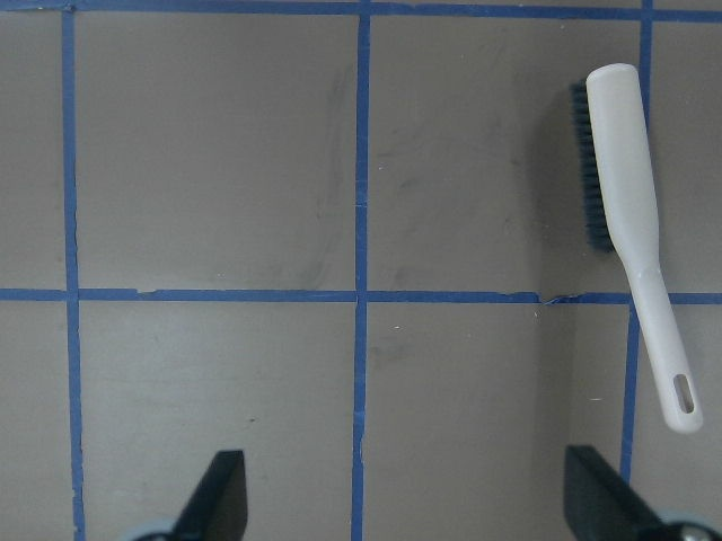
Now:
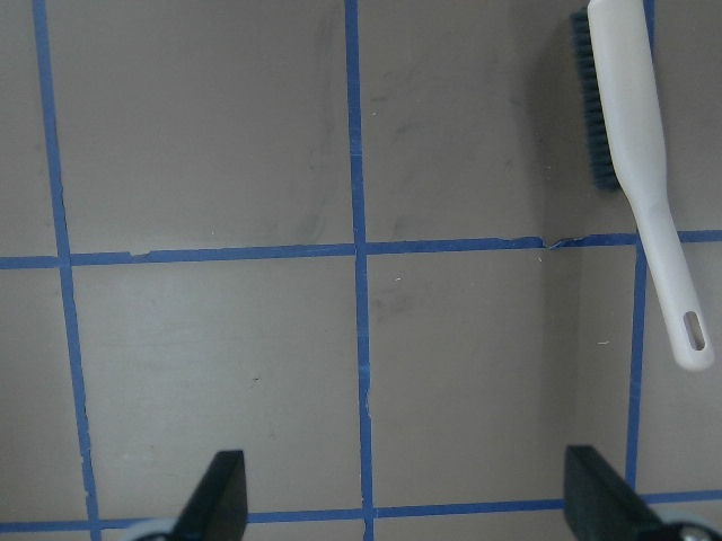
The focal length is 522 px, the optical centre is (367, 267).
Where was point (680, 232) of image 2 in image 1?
[671, 294]
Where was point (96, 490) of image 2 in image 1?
[85, 526]
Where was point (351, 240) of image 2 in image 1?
[353, 287]
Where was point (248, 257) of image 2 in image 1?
[252, 299]
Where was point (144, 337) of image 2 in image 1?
[145, 373]
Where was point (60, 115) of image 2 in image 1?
[80, 155]
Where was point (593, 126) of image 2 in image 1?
[590, 190]
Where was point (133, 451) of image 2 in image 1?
[125, 487]
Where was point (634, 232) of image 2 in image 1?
[627, 292]
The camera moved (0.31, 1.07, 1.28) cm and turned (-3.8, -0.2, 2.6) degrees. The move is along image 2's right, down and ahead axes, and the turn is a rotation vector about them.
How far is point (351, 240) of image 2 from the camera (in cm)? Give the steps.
Match in image 1: (353, 287)
Lens distortion: small
With the camera's turn undone = (353, 287) rotated by (3.8, 0.2, -2.6) degrees = (355, 253)
Shift in y = 253 − 240 = 13 px
Pixels from centre = 253 − 267 = -14 px
Depth = (focal length × move down − pixels from centre × move ahead) / shift = (522 × 1.07 − (-14) × 1.28) / 13 = (558.54 − (-17.92)) / 13 = 576.46 / 13 = 44.3 cm
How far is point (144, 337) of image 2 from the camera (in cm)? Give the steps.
Match in image 1: (145, 373)
Lens distortion: small
With the camera's turn undone = (145, 373) rotated by (3.8, 0.2, -2.6) degrees = (154, 347)
Shift in x = 154 − 144 = 10 px
Pixels from centre = 154 − 367 = -213 px
Depth = (focal length × move right − pixels from centre × move ahead) / shift = (522 × 0.31 − (-213) × 1.28) / 10 = (161.82 − (-272.64)) / 10 = 434.46 / 10 = 43.4 cm
